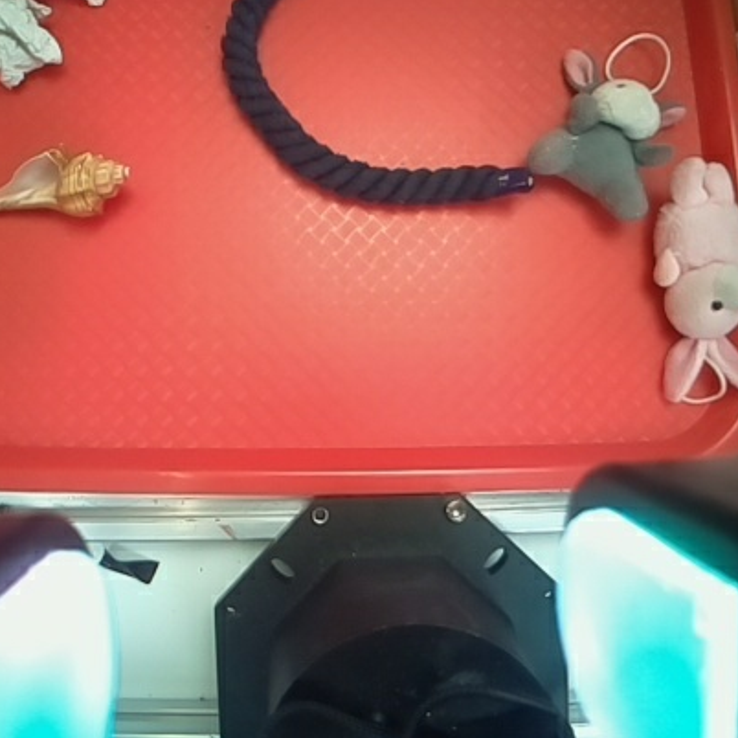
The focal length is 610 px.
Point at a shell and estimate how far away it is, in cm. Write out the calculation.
Pixel: (57, 186)
Edges: (50, 210), (54, 150)
Apparent size = √((54 − 50)² + (210 − 150)²) = 60 px
Physical size ≈ 2.8 cm
Distance from the camera = focal length × physical size ÷ apparent size = 610 × 2.8 ÷ 60 = 28.5 cm
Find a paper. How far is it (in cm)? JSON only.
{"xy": [15, 6], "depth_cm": 28.4}
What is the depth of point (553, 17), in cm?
30.0
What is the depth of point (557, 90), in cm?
29.7
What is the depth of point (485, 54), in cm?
29.8
